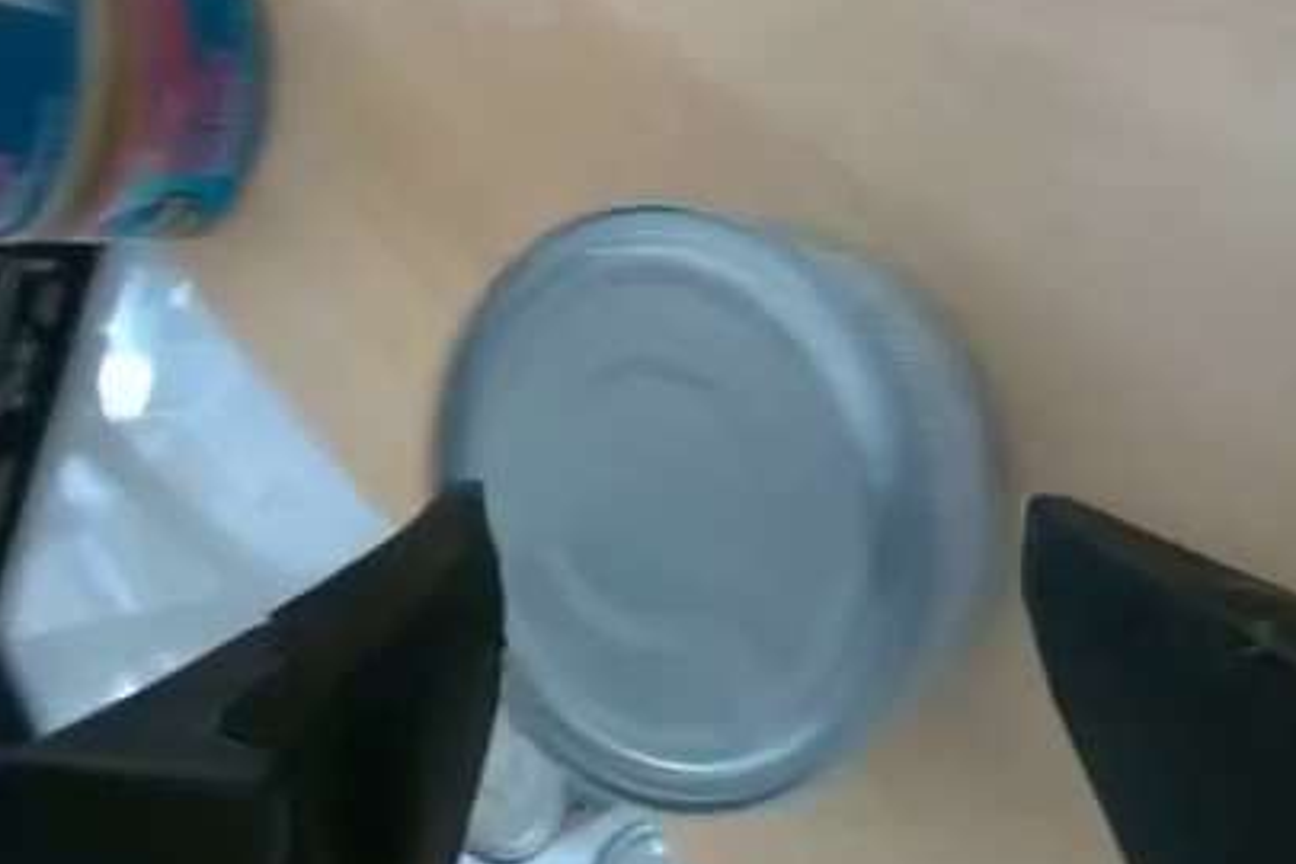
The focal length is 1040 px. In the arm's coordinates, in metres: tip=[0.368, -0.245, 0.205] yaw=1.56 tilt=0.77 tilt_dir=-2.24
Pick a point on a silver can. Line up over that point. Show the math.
Silver can: pixel (715, 545)
Spot straight below the gripper: (838, 527)
Error right in the image ≈ -0.016 m
Error up in the image ≈ -0.002 m
Image right, in the arm's axes = (cos(yaw), sin(yaw)) = (cos(1.56), sin(1.56)) = (0.011, 1.000)
Image up, in the arm's axes = (-sin(yaw), cos(yaw)) = (-1.000, 0.011)
Move = error right · image right + error up · image up = -0.016 · (0.011, 1.000) + (-0.002) · (-1.000, 0.011) = (0.002, -0.016) m
New position = tip + move = (0.368, -0.245) + (0.002, -0.016) = (0.370, -0.261) m
Length of the move = √(0.002² + (-0.016)²) = 0.016 m
Lined up to begin with (within 0.02 m)? 0.016 < 0.02, so yes
